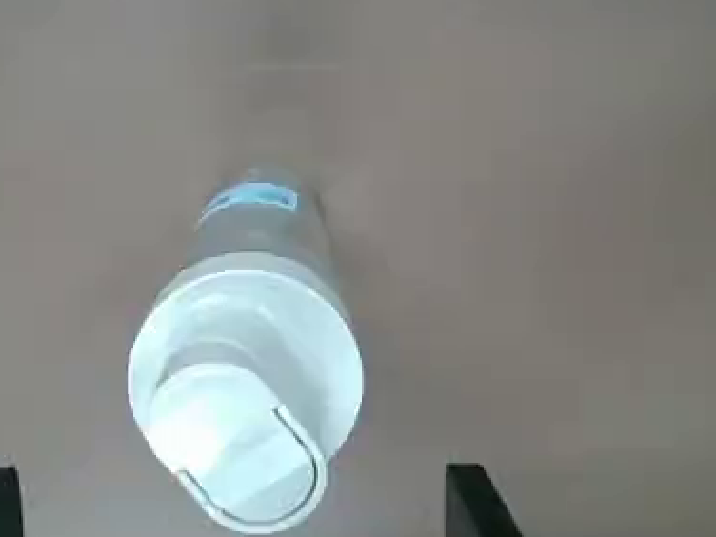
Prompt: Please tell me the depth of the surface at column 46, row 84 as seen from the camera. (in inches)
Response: 14.6

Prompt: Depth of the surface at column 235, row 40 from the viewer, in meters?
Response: 0.375

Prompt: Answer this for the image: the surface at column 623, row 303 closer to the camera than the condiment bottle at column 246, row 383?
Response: Nope.

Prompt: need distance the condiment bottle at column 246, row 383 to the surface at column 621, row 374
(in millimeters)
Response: 342

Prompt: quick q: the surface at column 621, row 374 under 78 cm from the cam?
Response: Yep.

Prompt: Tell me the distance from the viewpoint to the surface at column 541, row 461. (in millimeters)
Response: 454

